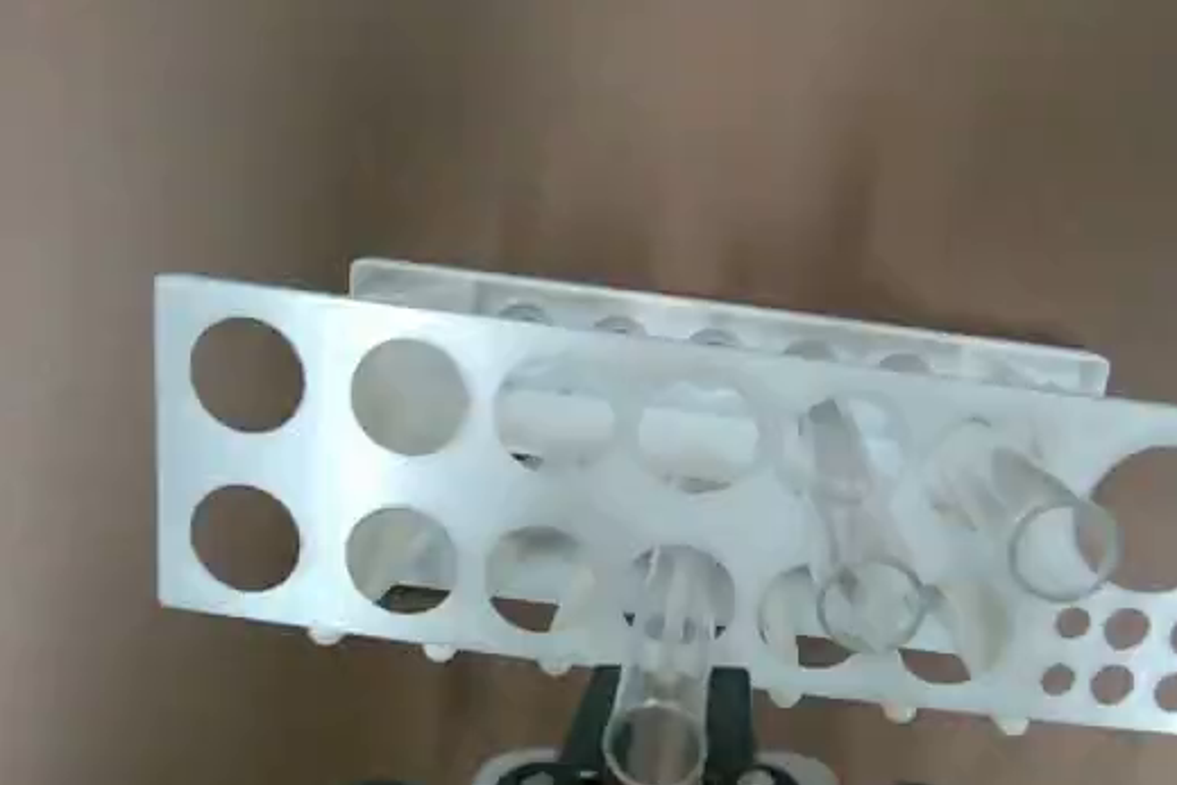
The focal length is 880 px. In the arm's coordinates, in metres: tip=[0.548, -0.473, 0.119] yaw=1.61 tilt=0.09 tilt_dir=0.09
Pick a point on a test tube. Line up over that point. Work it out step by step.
Test tube: pixel (654, 745)
Where the gripper would land: (674, 714)
Offset right in the picture: about -0.002 m
Offset up in the picture: about 0.010 m (as if seen from straight overhead; perspective puts the point's pixel below the landing spot)
Picture right, in the arm's axes = (cos(yaw), sin(yaw)) = (cos(1.61), sin(1.61)) = (-0.039, 0.999)
Picture up, in the arm's axes = (-sin(yaw), cos(yaw)) = (-0.999, -0.039)
Move = offset right * picture right + offset up * picture up = -0.002 * (-0.039, 0.999) + 0.010 * (-0.999, -0.039) = (-0.010, -0.002) m
Goal = tip + move = (0.548, -0.473) + (-0.010, -0.002) = (0.538, -0.475) m
Length of the move = sqrt((-0.010)^2 + (-0.002)^2) = 0.010 m
Lined up before the move (within 0.02 m)? 0.010 < 0.02, so yes
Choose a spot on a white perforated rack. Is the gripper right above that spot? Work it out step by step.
White perforated rack: pixel (563, 411)
Where the gripper would land: (674, 714)
Offset right in the picture: about -0.024 m
Offset up in the picture: about 0.049 m
Picture right, in the arm's axes = (cos(yaw), sin(yaw)) = (cos(1.61), sin(1.61)) = (-0.039, 0.999)
Picture up, in the arm's axes = (-sin(yaw), cos(yaw)) = (-0.999, -0.039)
Move = offset right * picture right + offset up * picture up = -0.024 * (-0.039, 0.999) + 0.049 * (-0.999, -0.039) = (-0.048, -0.026) m
Goal = tip + move = (0.548, -0.473) + (-0.048, -0.026) = (0.500, -0.499) m
Length of the move = sqrt((-0.048)^2 + (-0.026)^2) = 0.055 m
Lined up (within 0.02 m)? 0.055 >= 0.02, so no
